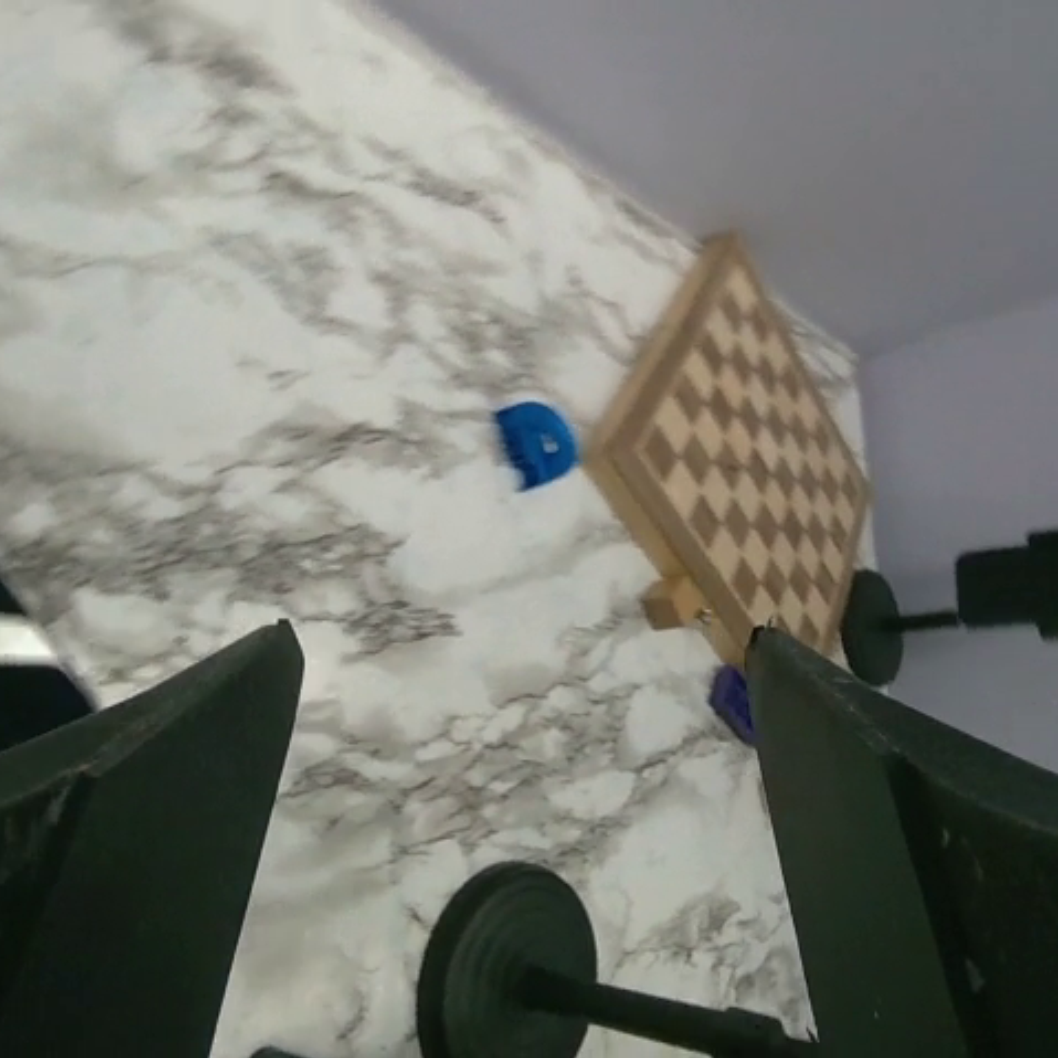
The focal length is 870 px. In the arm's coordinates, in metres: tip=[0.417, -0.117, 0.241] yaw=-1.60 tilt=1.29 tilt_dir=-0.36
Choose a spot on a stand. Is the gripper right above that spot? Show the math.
Stand: pixel (511, 988)
Where the gripper would land: (48, 713)
Offset right in the picture ≈ 0.213 m
Offset up in the picture ≈ -0.120 m
Picture right, in the arm's axes = (cos(yaw), sin(yaw)) = (cos(-1.60), sin(-1.60)) = (-0.029, -1.000)
Picture up, in the arm's axes = (-sin(yaw), cos(yaw)) = (1.000, -0.029)
Move = offset right × picture right + offset up × picture up = 0.213 × (-0.029, -1.000) + (-0.120) × (1.000, -0.029) = (-0.126, -0.210) m
Target = tip + move = (0.417, -0.117) + (-0.126, -0.210) = (0.291, -0.327) m
Length of the move = √((-0.126)² + (-0.210)²) = 0.245 m
Lined up (within 0.02 m)? 0.245 ≥ 0.02, so no
